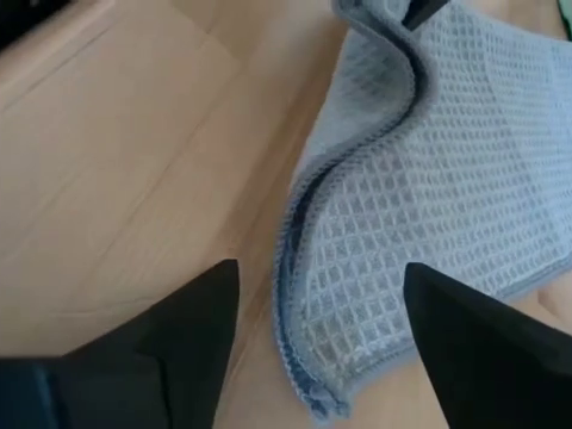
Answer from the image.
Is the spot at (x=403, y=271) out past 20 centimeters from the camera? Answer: no
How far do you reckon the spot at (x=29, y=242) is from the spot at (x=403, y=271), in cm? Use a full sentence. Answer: The actual distance between the spot at (x=29, y=242) and the spot at (x=403, y=271) is close to 12.2 centimeters.
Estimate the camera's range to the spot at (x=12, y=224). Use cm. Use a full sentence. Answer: The z-distance from the camera to the spot at (x=12, y=224) is 8.9 centimeters.
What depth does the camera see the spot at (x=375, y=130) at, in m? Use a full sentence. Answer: The z-distance from the camera to the spot at (x=375, y=130) is 0.141 meters.
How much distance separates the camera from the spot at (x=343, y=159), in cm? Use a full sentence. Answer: Along the camera's viewing axis, the spot at (x=343, y=159) is 13.7 centimeters out.
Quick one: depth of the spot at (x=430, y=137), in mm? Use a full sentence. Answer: The spot at (x=430, y=137) appears at a camera distance of 190 millimeters.
